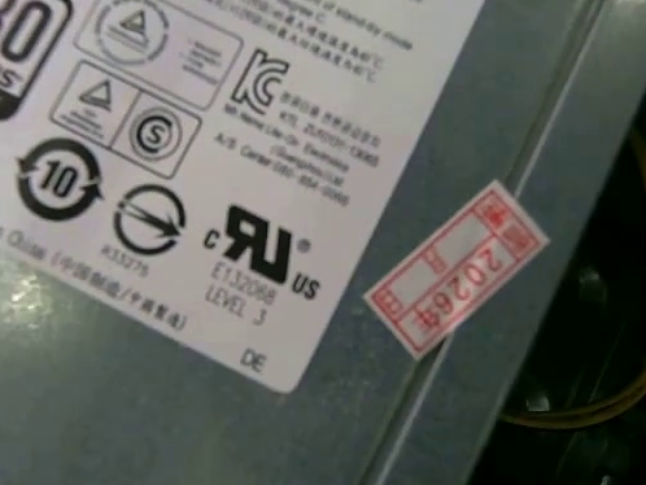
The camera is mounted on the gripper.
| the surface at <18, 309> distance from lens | 4 cm |
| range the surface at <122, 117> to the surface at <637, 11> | 5 cm |
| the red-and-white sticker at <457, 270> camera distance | 4 cm |
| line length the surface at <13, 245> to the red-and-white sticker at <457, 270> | 4 cm |
